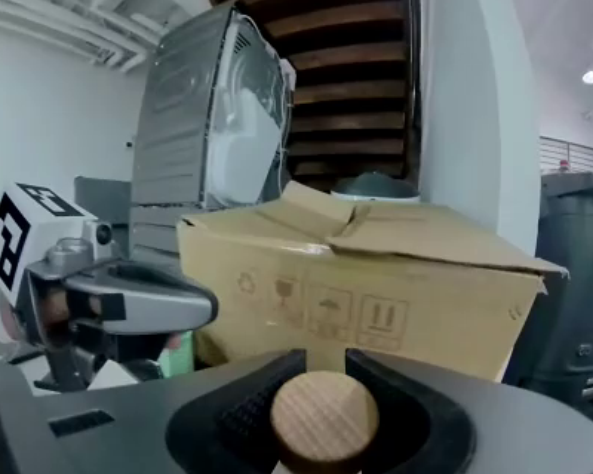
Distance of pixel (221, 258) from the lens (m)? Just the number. 0.323
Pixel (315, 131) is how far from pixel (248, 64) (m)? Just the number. 1.208
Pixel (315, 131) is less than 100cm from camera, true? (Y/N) N.
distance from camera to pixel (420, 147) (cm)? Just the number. 193.7
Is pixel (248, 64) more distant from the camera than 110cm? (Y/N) N.
